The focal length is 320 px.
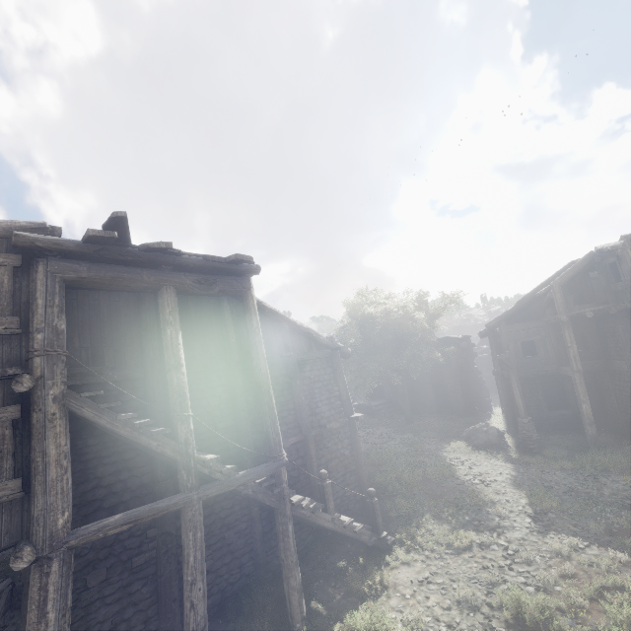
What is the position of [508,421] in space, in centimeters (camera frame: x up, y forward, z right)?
(-697, 2075, 1268)

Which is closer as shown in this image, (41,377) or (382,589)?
(41,377)

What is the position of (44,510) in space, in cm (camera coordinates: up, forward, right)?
(-328, 531, -456)

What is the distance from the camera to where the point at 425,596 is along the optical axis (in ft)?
26.1

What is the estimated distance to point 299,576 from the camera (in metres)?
7.89

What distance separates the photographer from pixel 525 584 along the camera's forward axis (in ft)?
25.9

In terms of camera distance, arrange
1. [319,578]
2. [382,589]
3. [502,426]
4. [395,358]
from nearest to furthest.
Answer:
1. [382,589]
2. [319,578]
3. [502,426]
4. [395,358]

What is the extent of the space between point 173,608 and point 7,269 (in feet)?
28.2

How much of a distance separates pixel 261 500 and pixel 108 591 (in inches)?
152

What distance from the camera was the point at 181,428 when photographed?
7023mm

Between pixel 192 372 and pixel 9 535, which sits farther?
pixel 192 372

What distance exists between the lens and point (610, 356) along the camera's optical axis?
16.7 m

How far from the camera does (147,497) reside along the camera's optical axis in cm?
813

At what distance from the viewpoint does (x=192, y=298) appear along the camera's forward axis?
10227 millimetres

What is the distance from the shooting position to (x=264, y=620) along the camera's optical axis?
26.3ft

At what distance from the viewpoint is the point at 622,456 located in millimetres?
13844

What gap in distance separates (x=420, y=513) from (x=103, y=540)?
10237mm

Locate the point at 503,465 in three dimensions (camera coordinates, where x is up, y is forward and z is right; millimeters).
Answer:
(-6985, 14656, 8725)

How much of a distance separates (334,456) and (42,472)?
917 centimetres

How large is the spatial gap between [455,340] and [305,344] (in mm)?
18556

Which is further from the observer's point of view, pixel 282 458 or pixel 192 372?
pixel 192 372

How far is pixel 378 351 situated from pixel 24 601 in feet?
71.4

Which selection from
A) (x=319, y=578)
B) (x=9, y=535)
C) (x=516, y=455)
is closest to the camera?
(x=9, y=535)
